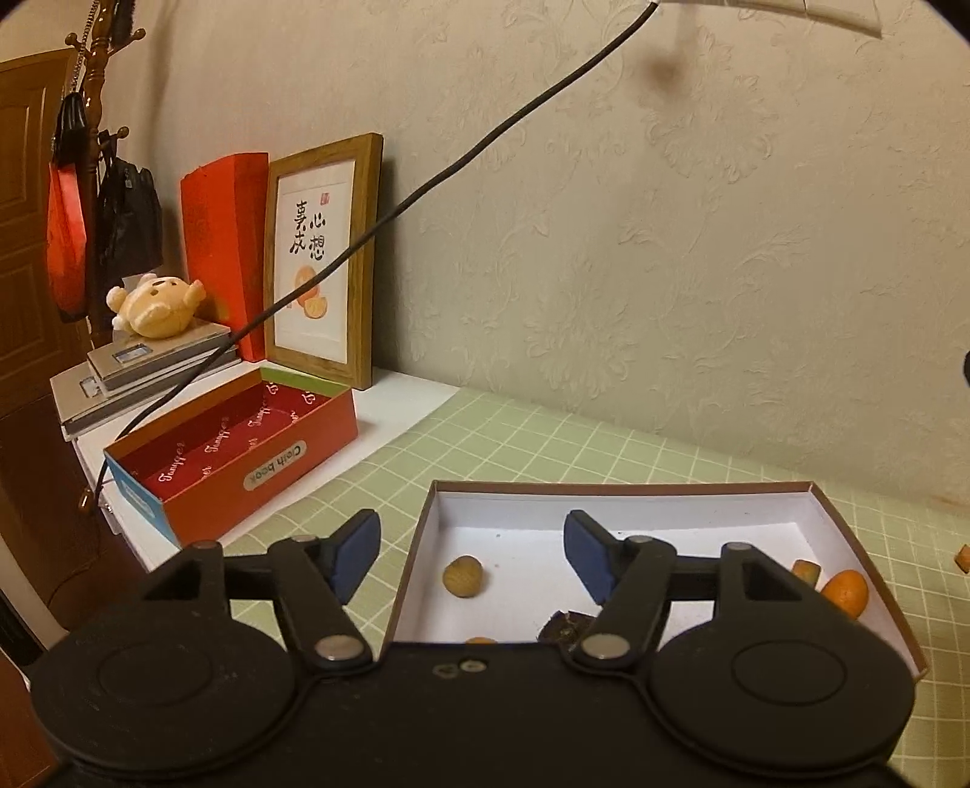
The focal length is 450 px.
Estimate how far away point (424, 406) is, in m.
0.548
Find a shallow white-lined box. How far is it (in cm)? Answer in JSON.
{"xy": [510, 526], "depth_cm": 34.5}
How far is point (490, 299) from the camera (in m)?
0.539
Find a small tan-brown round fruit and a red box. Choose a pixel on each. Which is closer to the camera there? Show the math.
Small tan-brown round fruit: pixel (462, 576), depth: about 28.3 cm
Red box: pixel (224, 195), depth: about 59.8 cm
Compare the depths: 28.3 < 59.8
Closer: small tan-brown round fruit
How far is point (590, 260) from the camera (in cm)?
45.5
